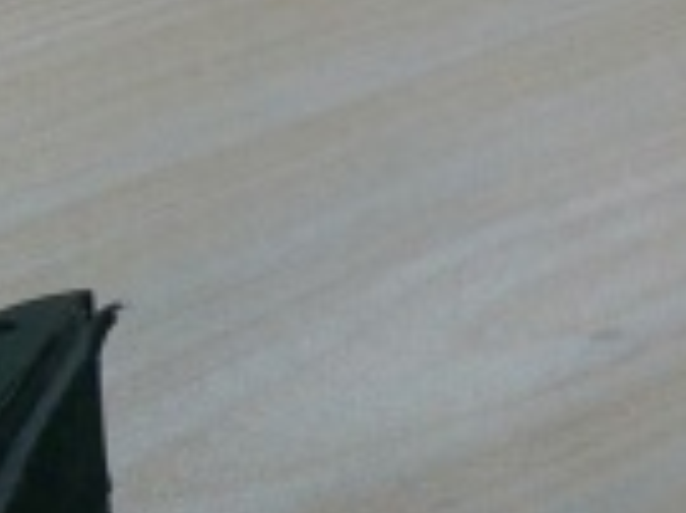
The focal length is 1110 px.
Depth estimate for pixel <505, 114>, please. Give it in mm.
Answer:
174
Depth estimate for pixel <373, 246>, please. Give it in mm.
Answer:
158
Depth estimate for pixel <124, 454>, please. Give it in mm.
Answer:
139
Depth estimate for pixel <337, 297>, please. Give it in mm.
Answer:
153
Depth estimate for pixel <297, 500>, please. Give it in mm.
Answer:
138
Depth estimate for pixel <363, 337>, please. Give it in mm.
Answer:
151
